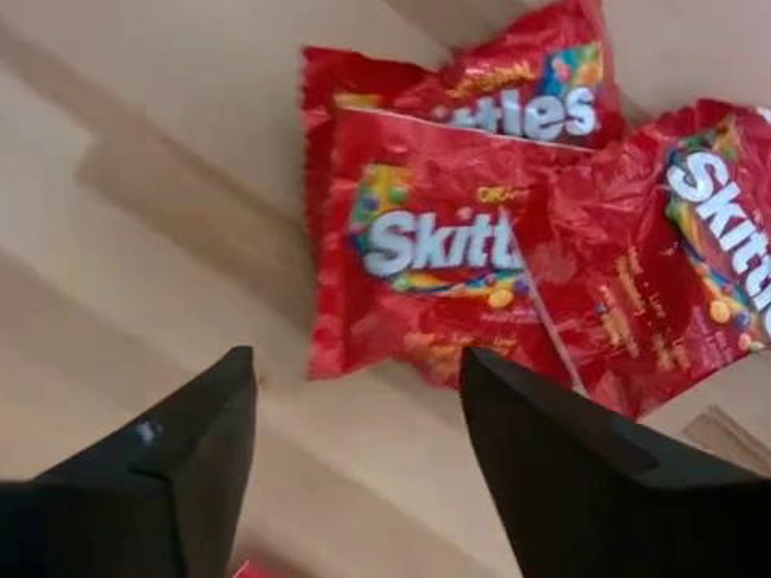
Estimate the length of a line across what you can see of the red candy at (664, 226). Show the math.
Actual size ≈ 6.3 cm
Opposite edges: (627, 139), (725, 366)
Size in pixels = sqrt((725 - 627)^2 + (366 - 139)^2) = 247 px
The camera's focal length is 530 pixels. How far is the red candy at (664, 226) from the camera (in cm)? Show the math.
Distance from the camera = focal length * actual size / size in pixels = 530 * 6.3 / 247 = 13.5 cm
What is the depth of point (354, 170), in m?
0.12
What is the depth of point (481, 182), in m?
0.12
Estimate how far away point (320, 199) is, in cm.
12.9
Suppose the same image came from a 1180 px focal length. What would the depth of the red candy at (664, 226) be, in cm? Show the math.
Distance from the camera = focal length * actual size / size in pixels = 1180 * 6.3 / 247 = 30.1 cm
